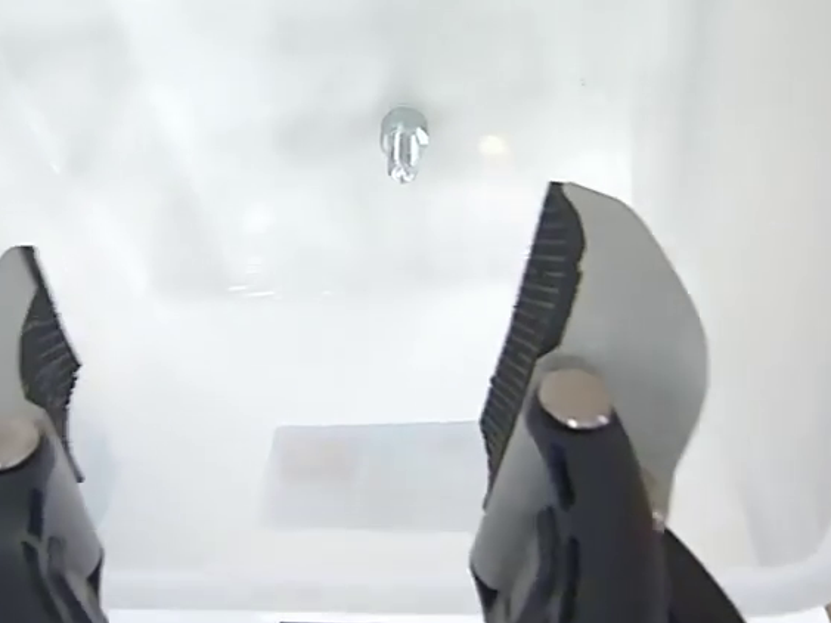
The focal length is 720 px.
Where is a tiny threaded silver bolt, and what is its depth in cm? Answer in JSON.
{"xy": [400, 140], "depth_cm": 18.5}
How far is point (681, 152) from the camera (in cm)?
18.4
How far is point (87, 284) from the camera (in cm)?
24.3
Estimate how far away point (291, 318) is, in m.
0.245
